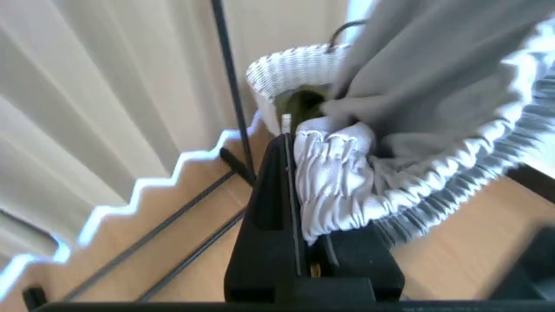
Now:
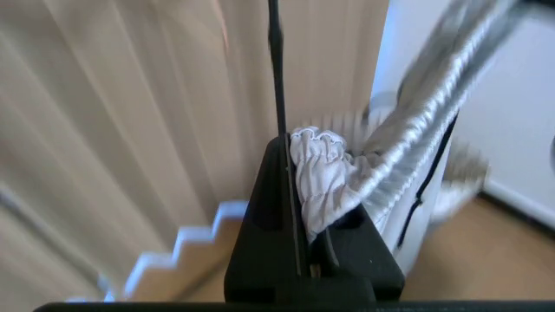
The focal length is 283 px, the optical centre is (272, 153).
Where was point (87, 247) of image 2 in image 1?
[22, 200]
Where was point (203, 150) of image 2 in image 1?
[150, 91]
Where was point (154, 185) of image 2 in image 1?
[96, 132]
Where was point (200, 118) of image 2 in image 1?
[140, 51]
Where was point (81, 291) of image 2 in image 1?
[29, 247]
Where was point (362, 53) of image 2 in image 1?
out of view
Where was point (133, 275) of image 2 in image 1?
[90, 228]
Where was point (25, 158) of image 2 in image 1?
out of view
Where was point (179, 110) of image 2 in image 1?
[109, 39]
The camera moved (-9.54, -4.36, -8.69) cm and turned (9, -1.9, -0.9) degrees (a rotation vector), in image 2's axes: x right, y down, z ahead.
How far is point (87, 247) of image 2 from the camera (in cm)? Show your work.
In image 1: (22, 200)
Lens distortion: small
Without the rotation = (22, 200) rotated by (-9, 1.9, 0.9) degrees = (28, 241)
Disparity in x = 28 - 87 = -59 px
Pixels from centre = 28 - 272 = -244 px
Depth = (focal length * move right - pixels from centre * move ahead) / disparity = (283 * (-9.54) - (-244) * (-8.69)) / (-59) = (-2699.82 - 2120.36) / (-59) = -4820.18 / (-59) = 81.7 cm
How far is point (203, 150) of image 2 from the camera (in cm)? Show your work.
In image 1: (150, 91)
Lens distortion: small
Without the rotation = (150, 91) rotated by (-9, 1.9, 0.9) degrees = (164, 135)
Disparity in x = 164 - 203 = -39 px
Pixels from centre = 164 - 272 = -108 px
Depth = (focal length * move right - pixels from centre * move ahead) / disparity = (283 * (-9.54) - (-108) * (-8.69)) / (-39) = (-2699.82 - 938.52) / (-39) = -3638.34 / (-39) = 93.3 cm
